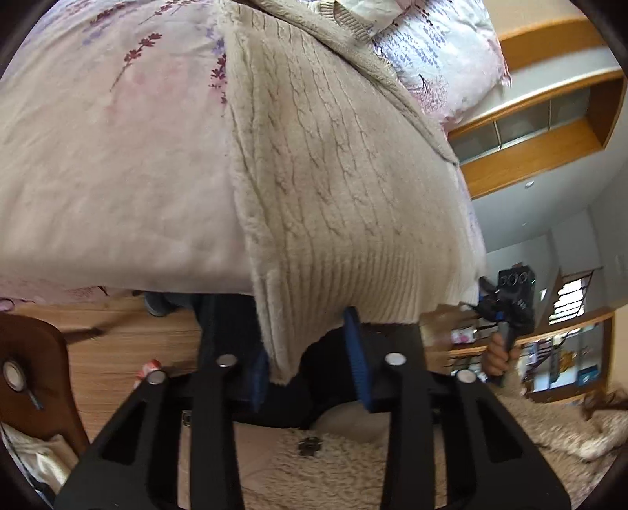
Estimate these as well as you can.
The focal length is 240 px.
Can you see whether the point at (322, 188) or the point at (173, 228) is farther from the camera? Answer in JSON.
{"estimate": "point at (322, 188)"}

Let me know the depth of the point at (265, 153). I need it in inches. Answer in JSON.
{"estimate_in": 3.6}

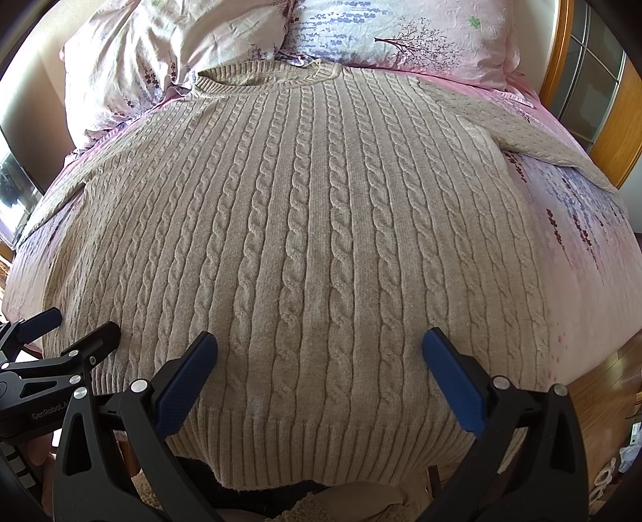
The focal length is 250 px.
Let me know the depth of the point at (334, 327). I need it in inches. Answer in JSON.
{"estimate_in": 4.5}

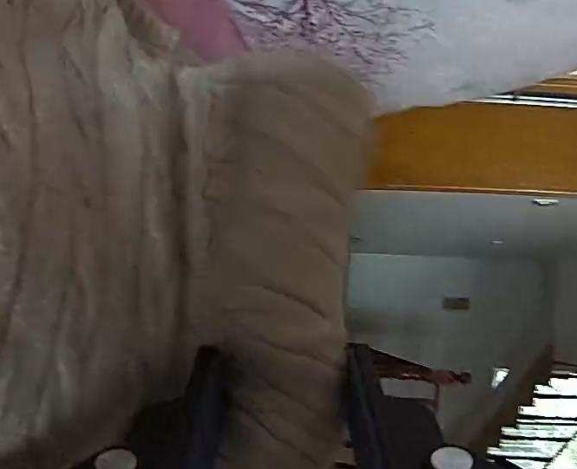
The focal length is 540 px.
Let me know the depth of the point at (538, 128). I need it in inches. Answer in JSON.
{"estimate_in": 61.7}

